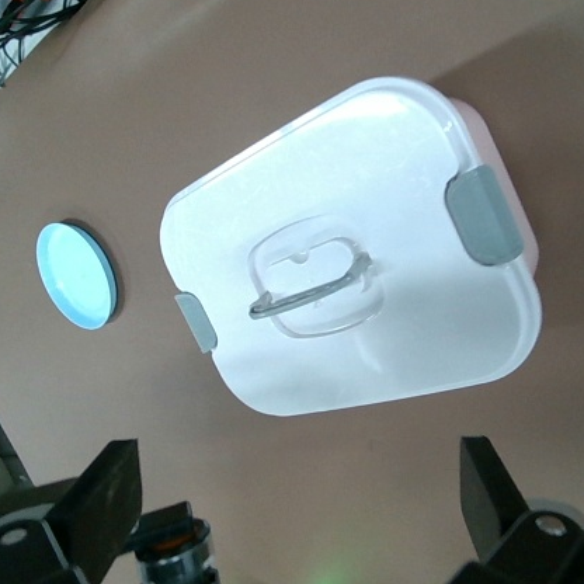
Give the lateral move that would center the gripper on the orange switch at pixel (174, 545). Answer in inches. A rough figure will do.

2 inches to the left, roughly.

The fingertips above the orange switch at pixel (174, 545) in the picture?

Yes.

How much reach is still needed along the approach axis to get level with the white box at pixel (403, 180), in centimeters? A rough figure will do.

23 centimeters along the approach axis.

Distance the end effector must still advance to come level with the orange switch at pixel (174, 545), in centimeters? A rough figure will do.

6 centimeters along the approach axis.

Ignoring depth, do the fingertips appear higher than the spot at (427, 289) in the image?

No.

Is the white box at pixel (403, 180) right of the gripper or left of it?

Confirmed: right.

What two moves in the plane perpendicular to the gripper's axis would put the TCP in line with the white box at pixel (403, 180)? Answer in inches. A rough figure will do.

Shift 2 inches to the right and 3 inches up.

